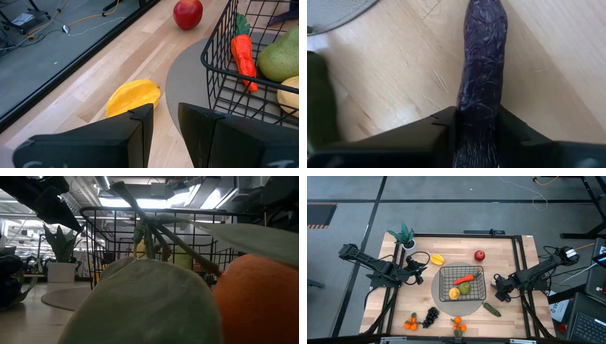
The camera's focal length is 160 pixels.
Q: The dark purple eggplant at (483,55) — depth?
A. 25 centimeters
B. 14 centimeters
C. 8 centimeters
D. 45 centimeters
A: C. 8 centimeters
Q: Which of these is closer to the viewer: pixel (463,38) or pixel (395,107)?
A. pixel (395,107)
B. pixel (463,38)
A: B. pixel (463,38)
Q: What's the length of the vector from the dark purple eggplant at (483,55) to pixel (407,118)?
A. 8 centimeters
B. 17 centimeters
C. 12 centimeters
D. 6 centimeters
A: A. 8 centimeters
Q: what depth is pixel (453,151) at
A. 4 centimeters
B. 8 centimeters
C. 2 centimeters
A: B. 8 centimeters
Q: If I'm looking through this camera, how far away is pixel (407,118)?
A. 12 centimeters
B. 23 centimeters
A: A. 12 centimeters
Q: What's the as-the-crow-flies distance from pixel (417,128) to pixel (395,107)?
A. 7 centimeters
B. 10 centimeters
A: A. 7 centimeters
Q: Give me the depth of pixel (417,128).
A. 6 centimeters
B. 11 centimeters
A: A. 6 centimeters
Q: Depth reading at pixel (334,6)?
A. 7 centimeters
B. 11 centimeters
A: B. 11 centimeters
